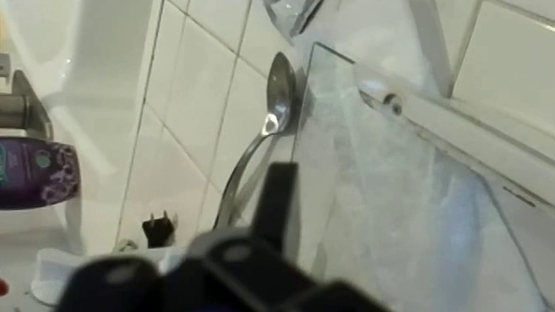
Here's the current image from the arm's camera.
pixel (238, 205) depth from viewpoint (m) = 0.53
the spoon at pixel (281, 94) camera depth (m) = 0.45
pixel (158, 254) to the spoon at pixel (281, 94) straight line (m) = 0.13
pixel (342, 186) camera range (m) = 0.40
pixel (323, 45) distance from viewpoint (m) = 0.39
